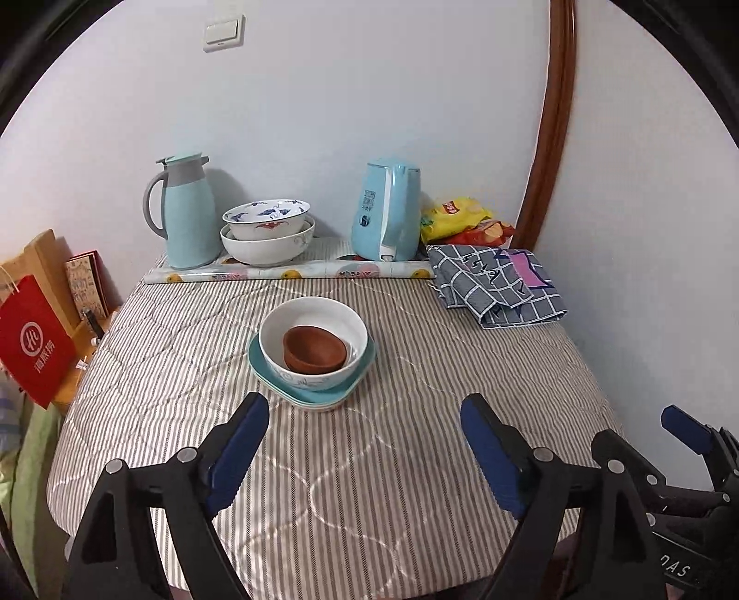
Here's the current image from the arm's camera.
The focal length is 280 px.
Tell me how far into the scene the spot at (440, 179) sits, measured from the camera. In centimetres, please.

61.6 cm.

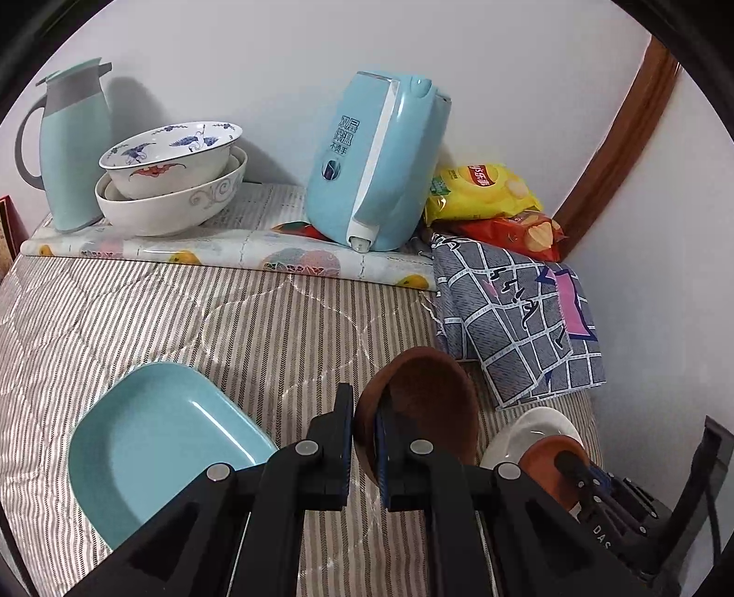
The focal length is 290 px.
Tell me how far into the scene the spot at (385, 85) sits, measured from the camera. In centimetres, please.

20.2 cm.

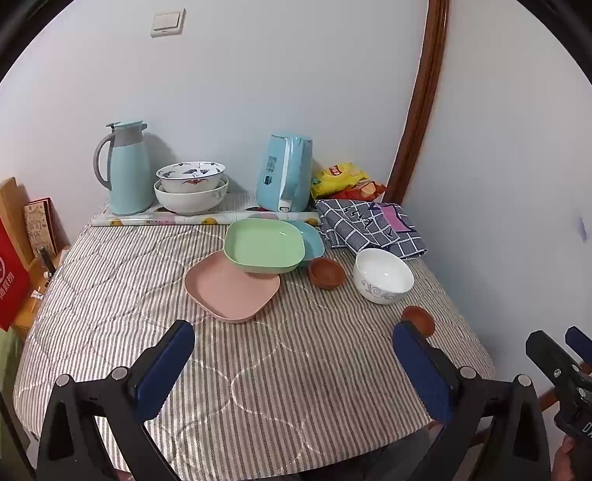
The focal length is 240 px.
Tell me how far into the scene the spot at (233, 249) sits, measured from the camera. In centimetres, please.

42.8 cm.

